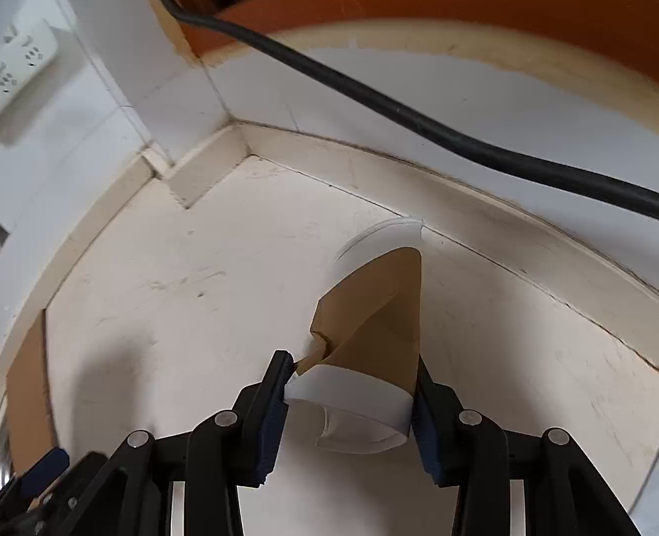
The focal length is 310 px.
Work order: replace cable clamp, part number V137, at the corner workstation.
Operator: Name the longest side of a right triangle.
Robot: The longest side of a right triangle is called the hypotenuse.
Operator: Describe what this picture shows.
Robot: Black gripper jaws hold a crumpled white and brown paper item above a pale surface, with a black cable running across the top and a white outlet at the upper left.
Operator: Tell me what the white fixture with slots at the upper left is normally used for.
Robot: It is normally used for plugging in electrical devices to give them power.
Operator: Compute the depth of the crushed paper cup @ x=372, y=323 in camera coordinates. Give it in cm. Format: JSON
Robot: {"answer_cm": 10}
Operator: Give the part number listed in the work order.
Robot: The part number is V137.
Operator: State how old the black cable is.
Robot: The photo can't show its age.
